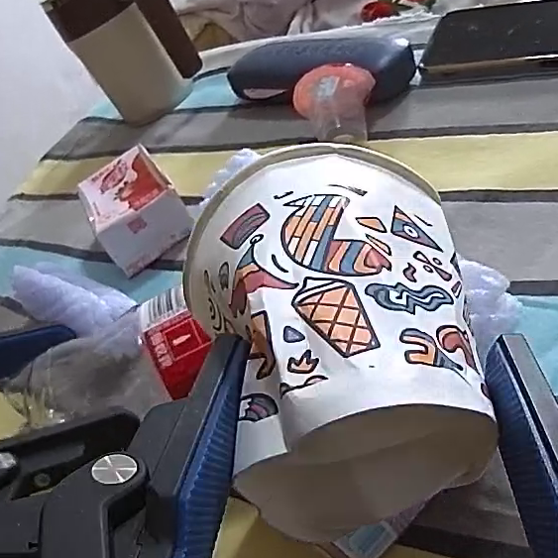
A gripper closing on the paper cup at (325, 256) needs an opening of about 1.7 inches.
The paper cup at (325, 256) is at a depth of 4.5 inches.
